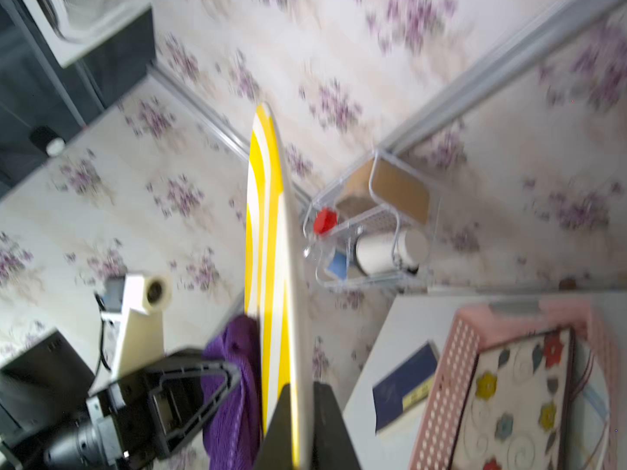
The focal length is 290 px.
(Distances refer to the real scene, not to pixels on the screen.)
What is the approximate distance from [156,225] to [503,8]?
75.7 centimetres

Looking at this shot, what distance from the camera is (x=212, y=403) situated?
0.729 ft

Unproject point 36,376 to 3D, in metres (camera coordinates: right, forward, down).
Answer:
(-0.229, 0.231, 0.109)

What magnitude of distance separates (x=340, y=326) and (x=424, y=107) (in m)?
0.624

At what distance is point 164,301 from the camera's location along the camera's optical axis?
259 millimetres

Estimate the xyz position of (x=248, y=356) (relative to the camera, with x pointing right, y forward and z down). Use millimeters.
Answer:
(-49, 217, 85)

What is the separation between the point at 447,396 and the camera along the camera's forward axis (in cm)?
51.8

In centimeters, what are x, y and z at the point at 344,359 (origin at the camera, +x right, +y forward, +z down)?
(9.1, 87.2, 34.5)

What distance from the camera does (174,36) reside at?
0.657 meters

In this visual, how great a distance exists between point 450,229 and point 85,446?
66.6 cm

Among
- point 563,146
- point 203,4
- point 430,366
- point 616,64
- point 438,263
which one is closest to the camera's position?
point 616,64

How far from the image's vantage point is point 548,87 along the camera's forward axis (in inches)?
15.11

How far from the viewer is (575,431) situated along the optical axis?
1.081 feet

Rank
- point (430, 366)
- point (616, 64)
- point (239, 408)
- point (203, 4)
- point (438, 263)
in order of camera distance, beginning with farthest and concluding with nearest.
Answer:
point (438, 263), point (430, 366), point (203, 4), point (616, 64), point (239, 408)

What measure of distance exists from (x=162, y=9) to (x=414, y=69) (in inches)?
21.84

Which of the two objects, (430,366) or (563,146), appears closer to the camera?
(563,146)

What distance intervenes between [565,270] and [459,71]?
39.5 centimetres

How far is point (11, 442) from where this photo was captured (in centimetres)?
23.1

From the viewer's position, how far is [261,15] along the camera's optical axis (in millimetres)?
510

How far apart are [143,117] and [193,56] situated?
0.677 ft

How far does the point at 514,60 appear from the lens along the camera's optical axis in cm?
35.2

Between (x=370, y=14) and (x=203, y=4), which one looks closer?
(x=370, y=14)
